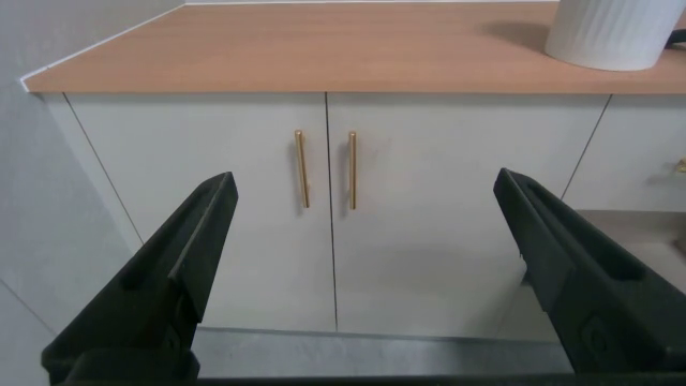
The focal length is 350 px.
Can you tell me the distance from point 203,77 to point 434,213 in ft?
1.451

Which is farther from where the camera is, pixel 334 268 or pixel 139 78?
pixel 334 268

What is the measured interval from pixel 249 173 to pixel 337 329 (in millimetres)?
517

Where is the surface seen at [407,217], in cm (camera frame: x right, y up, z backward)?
(12.1, -3.6, -64.6)

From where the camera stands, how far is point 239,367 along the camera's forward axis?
3.119 feet

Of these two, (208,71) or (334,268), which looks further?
(334,268)

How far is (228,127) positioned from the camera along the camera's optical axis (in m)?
0.542

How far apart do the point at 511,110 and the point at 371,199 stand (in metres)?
0.262

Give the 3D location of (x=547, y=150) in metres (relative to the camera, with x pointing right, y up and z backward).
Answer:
(0.321, 0.073, -0.545)

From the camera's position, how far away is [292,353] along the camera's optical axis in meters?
0.977

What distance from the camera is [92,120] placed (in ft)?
1.804

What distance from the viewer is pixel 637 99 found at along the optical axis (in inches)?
19.11

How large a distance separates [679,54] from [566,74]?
23.6cm

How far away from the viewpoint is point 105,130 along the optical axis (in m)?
0.560

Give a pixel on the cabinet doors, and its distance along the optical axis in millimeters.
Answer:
[321, 204], 636 millimeters

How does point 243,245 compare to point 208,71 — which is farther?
point 243,245

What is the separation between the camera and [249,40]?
66.2 centimetres

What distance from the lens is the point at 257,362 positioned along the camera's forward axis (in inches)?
37.77
